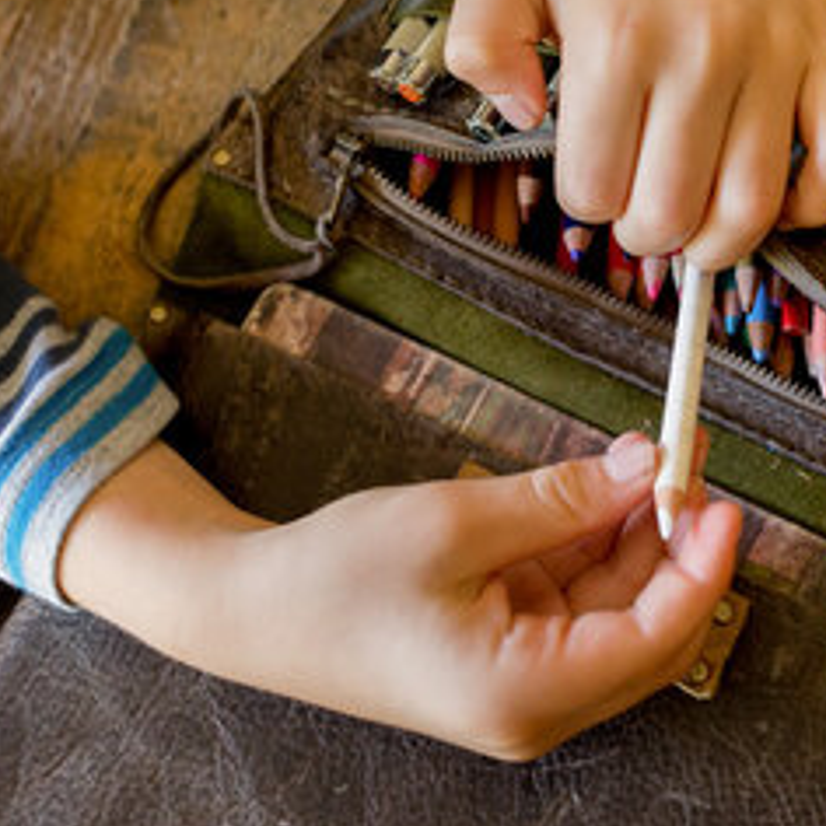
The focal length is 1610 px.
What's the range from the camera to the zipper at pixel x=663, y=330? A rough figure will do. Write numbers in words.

Thirty-six centimetres.

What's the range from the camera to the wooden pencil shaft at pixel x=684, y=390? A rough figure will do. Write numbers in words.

Thirty-one centimetres.

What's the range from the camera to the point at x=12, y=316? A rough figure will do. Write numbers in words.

Thirty-five centimetres.

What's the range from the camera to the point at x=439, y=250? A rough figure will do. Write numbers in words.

Thirty-eight centimetres.

